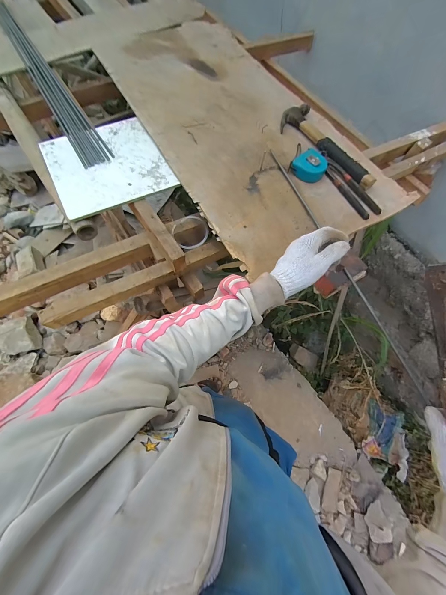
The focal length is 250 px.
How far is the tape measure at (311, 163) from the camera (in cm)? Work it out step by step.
Edge pixels: (298, 178), (322, 154)
Actual size across the line of sight ≈ 8.8 cm
Size in pixels = sqrt((322 - 298)^2 + (178 - 154)^2) = 34 px
Depth = focal length * actual size / size in pixels = 250 * 8.8 / 34 = 64.7 cm
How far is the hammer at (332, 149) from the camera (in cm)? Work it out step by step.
Edge pixels: (281, 117), (376, 180)
Actual size across the line of sight ≈ 31.2 cm
Size in pixels = sqrt((376 - 281)^2 + (180 - 117)^2) = 114 px
Depth = focal length * actual size / size in pixels = 250 * 31.2 / 114 = 68.4 cm
